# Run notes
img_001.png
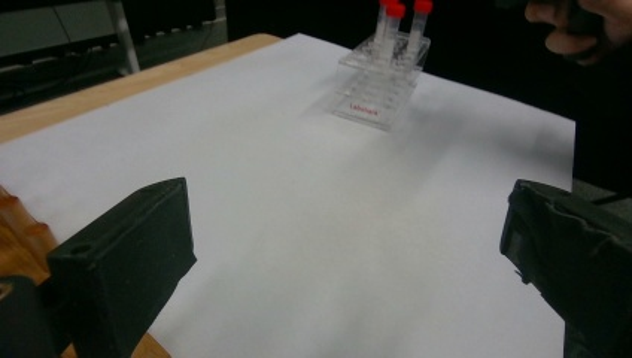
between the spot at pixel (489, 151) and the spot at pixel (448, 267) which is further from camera spot at pixel (489, 151)
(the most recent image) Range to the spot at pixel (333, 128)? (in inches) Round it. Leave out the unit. 16
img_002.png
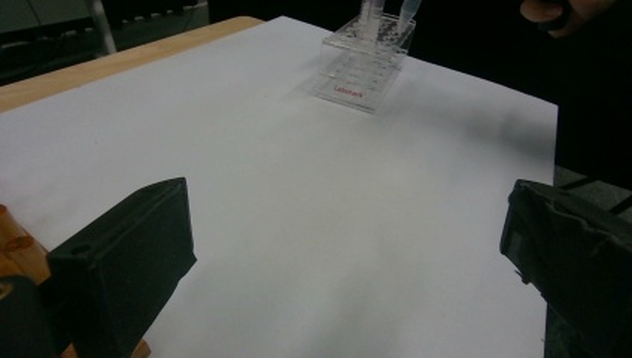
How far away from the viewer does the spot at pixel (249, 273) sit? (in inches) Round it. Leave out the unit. 9
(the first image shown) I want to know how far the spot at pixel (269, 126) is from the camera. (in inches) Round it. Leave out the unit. 15
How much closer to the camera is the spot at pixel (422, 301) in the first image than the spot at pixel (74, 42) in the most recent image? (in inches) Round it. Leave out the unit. 61
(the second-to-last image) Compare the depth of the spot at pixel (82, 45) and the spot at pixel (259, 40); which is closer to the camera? spot at pixel (259, 40)
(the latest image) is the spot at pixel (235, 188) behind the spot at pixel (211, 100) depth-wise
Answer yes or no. no
